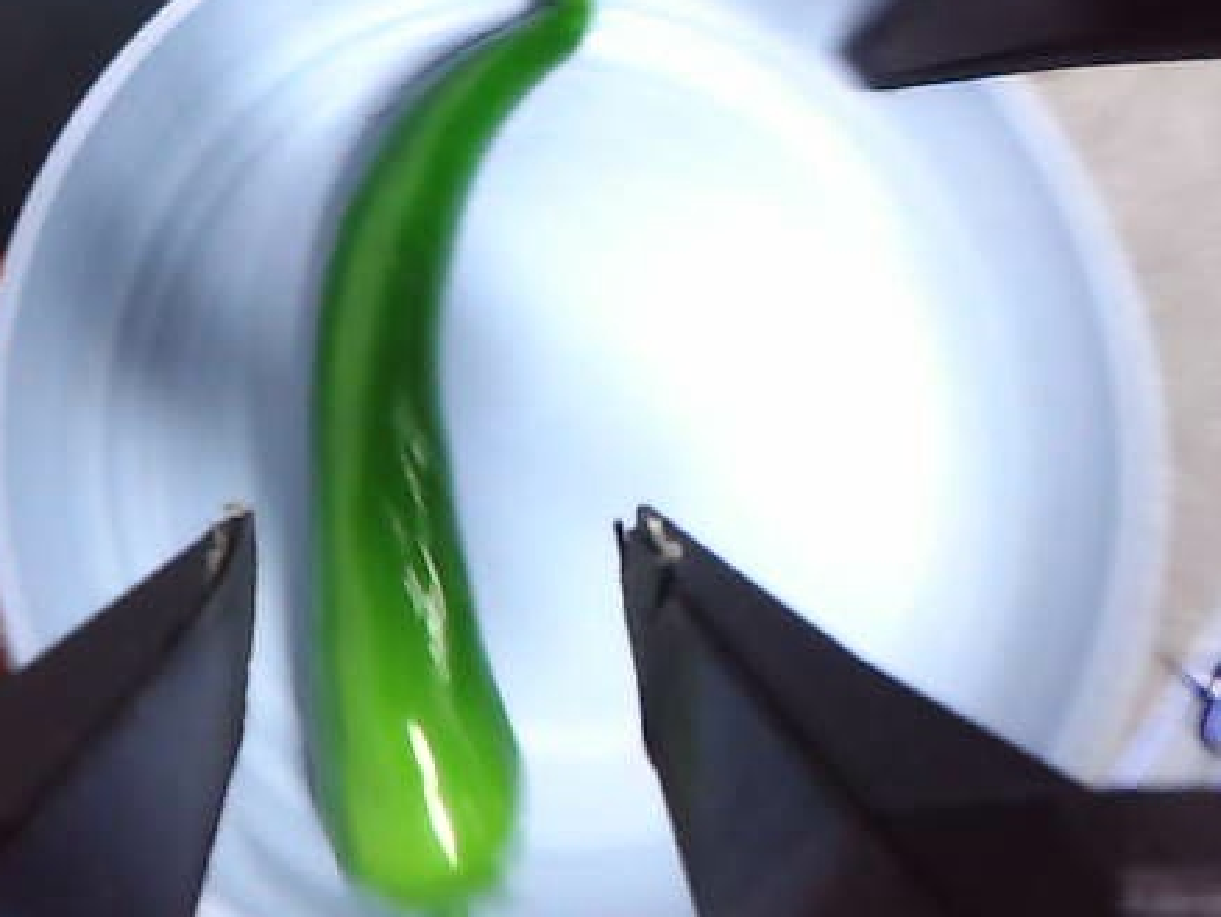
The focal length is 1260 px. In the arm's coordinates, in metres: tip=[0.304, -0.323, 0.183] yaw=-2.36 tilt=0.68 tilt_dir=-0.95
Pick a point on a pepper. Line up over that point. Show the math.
Pepper: at (411, 519)
Spot straight below the gripper: (383, 609)
Error right in the picture ~ 0.004 m
Error up in the picture ~ 0.014 m
Picture right, in the arm's axes = (cos(yaw), sin(yaw)) = (cos(-2.36), sin(-2.36)) = (-0.710, -0.704)
Picture up, in the arm's axes = (-sin(yaw), cos(yaw)) = (0.704, -0.710)
Move = error right * picture right + error up * picture up = 0.004 * (-0.710, -0.704) + 0.014 * (0.704, -0.710) = (0.007, -0.013) m
New position = tip + move = (0.304, -0.323) + (0.007, -0.013) = (0.311, -0.336) m
Length of the move = sqrt(0.007**2 + (-0.013)**2) = 0.015 m
Lined up to begin with (within 0.02 m)? 0.015 < 0.02, so yes
